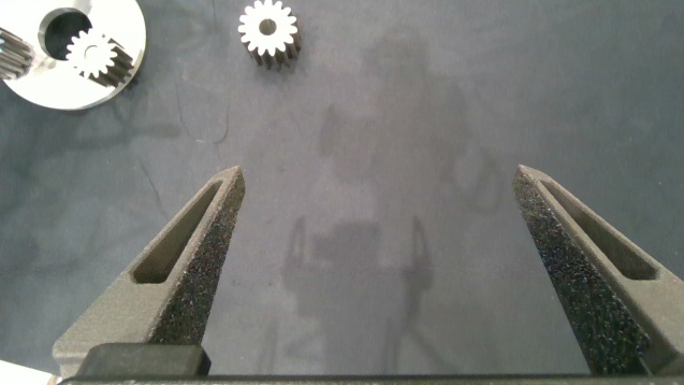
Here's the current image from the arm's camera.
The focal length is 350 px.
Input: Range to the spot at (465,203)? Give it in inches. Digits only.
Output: 12.5
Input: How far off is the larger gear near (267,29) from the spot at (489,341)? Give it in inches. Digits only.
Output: 13.4
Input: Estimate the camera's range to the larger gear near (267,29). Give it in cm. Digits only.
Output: 30.8
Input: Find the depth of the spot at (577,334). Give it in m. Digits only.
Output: 0.089
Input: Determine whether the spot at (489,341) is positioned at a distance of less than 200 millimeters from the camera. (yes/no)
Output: No
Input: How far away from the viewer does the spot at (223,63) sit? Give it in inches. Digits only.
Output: 12.8
